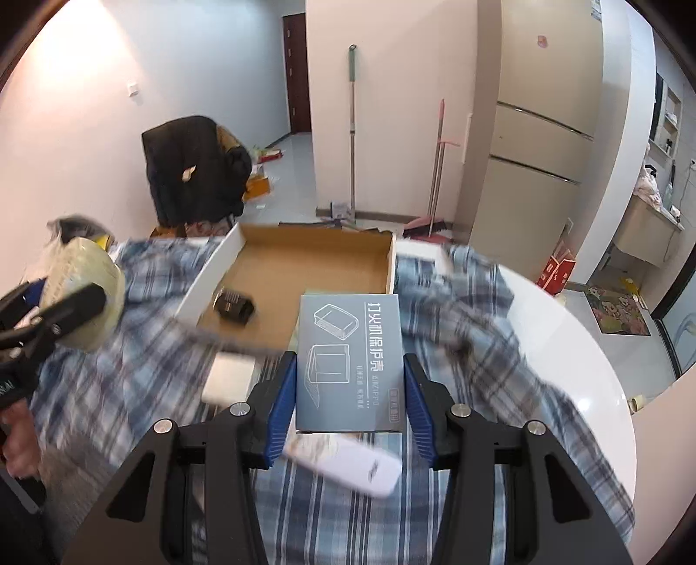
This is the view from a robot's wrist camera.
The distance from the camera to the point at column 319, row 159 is 1.570 metres.
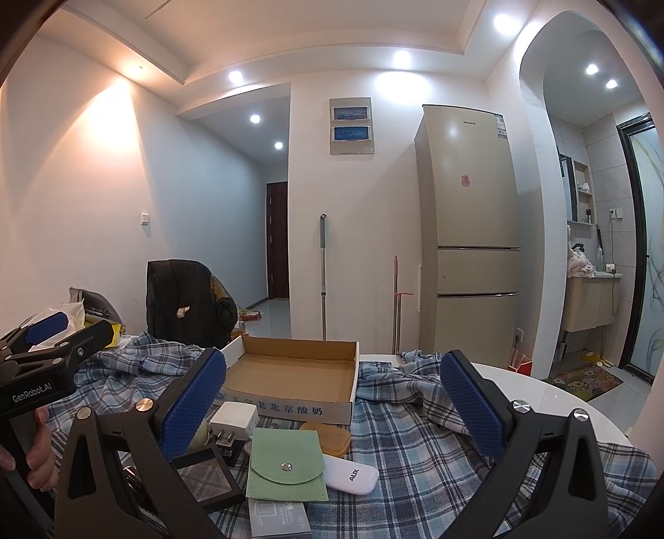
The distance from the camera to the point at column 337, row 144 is 1.704 metres.
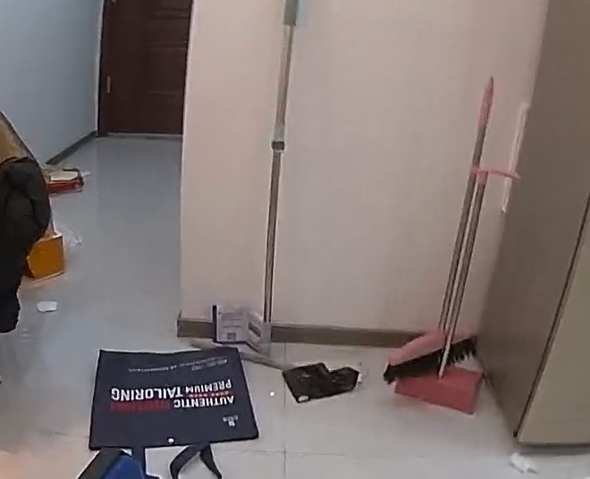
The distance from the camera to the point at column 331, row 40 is 1.388 metres.
